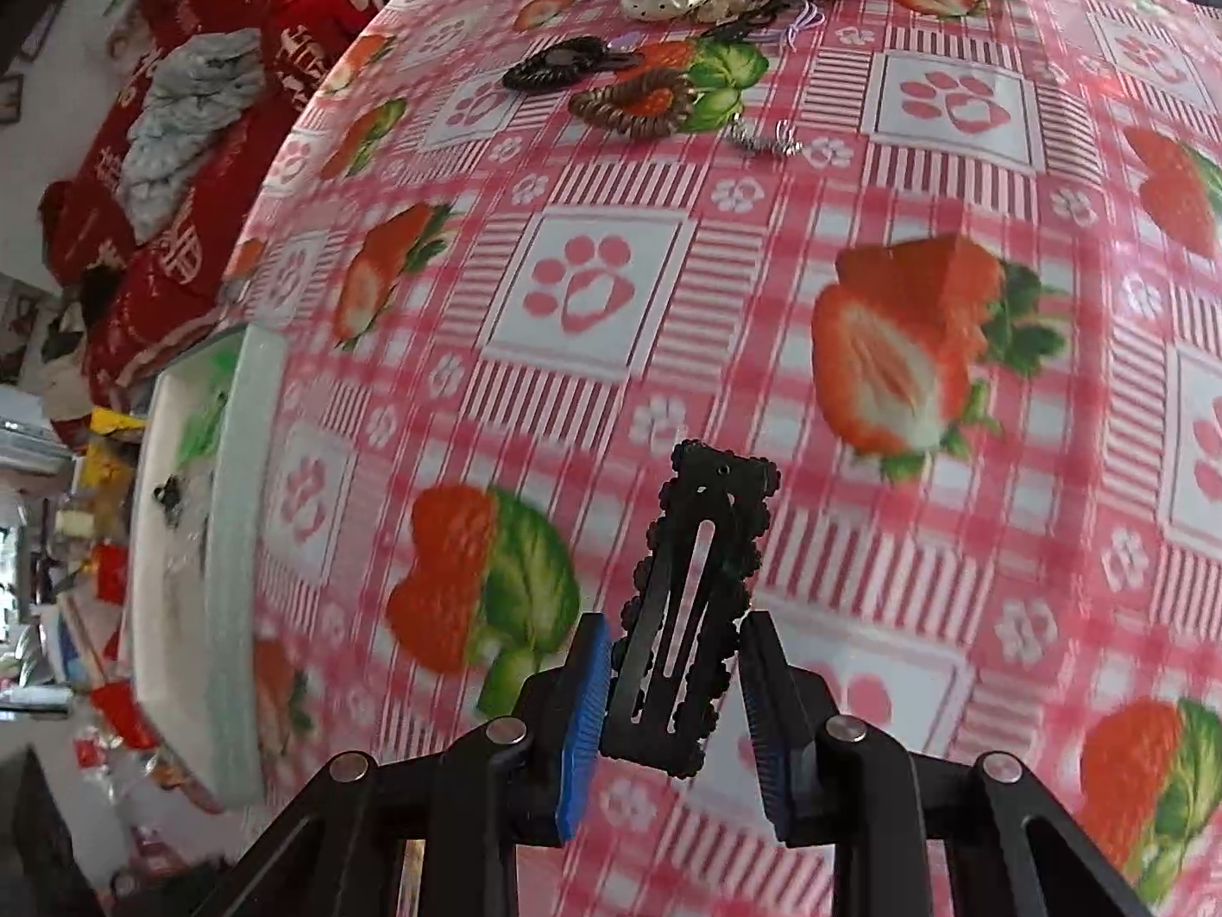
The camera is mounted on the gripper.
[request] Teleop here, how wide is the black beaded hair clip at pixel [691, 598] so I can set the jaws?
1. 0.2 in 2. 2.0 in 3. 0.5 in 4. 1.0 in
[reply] 4
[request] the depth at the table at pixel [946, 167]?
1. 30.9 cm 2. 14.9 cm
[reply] 2
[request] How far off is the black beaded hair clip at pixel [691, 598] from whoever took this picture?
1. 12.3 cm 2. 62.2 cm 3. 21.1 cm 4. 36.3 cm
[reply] 1
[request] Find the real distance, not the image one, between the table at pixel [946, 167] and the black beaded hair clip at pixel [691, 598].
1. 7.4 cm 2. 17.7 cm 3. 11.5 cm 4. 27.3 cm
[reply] 2
